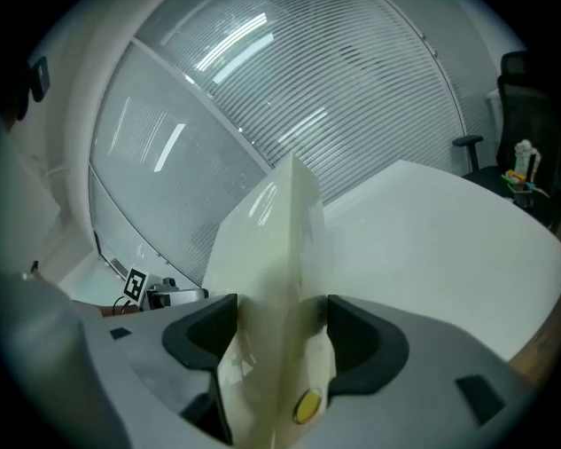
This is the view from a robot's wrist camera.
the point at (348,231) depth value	33.7 centimeters
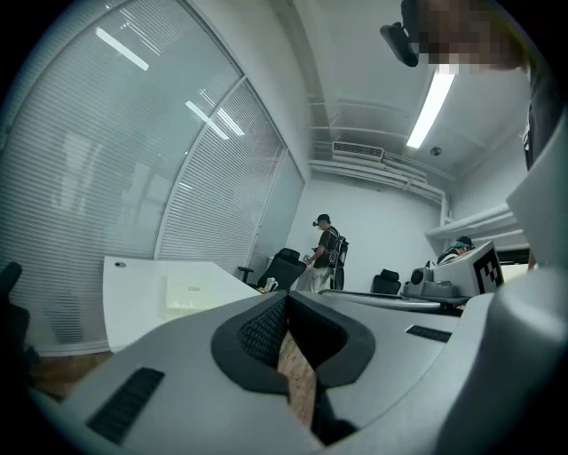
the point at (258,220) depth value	160.5 centimeters
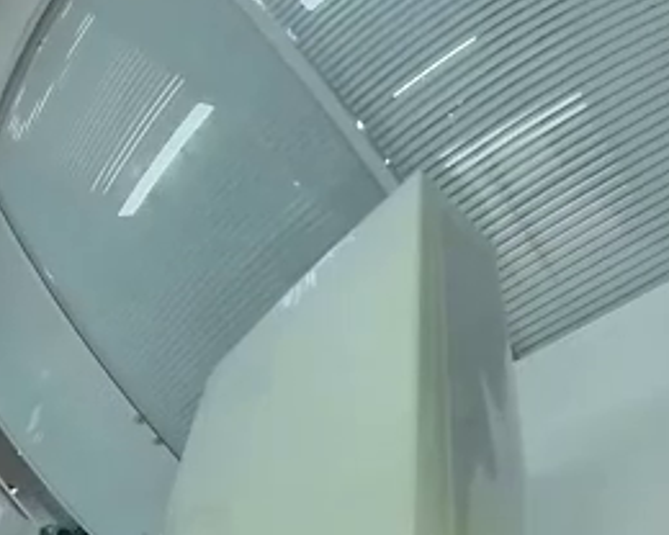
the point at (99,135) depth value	102.1 centimeters
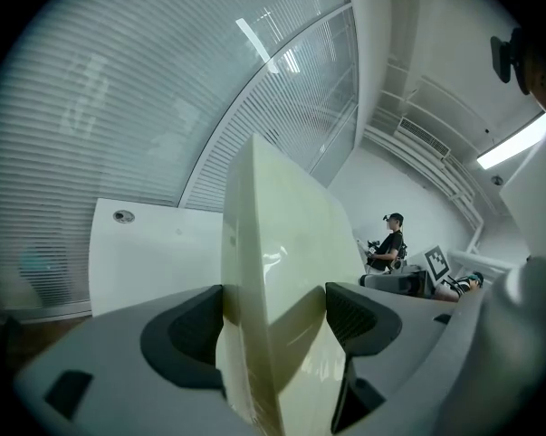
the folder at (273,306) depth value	6.3 centimeters
